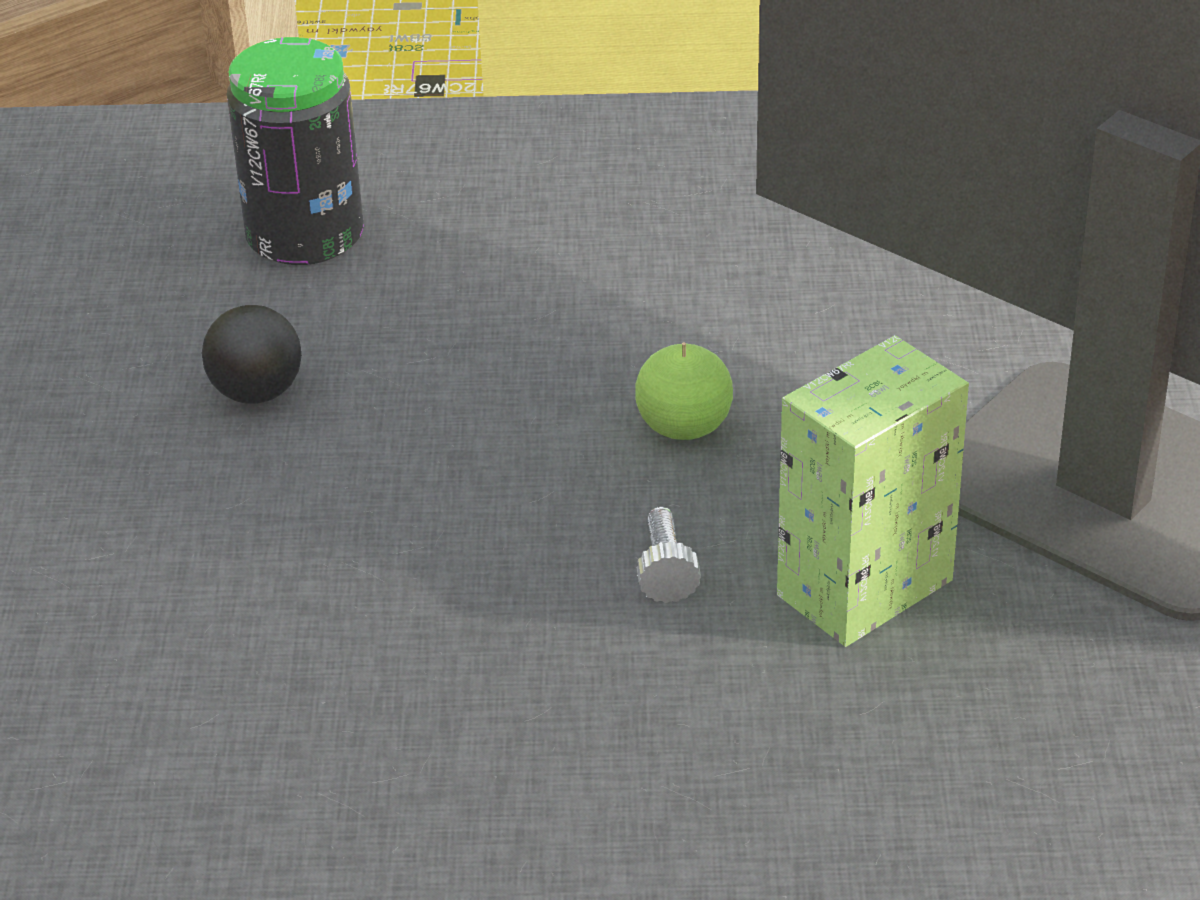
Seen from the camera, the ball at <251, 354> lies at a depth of 1.75 m.
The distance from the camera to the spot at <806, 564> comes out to 1.59 m.
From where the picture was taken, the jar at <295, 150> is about 1.85 m away.
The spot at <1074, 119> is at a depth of 1.56 m.
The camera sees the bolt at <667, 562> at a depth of 1.61 m.
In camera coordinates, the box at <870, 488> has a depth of 1.53 m.
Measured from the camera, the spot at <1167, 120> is 1.52 m away.
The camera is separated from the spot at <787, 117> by 1.72 m.
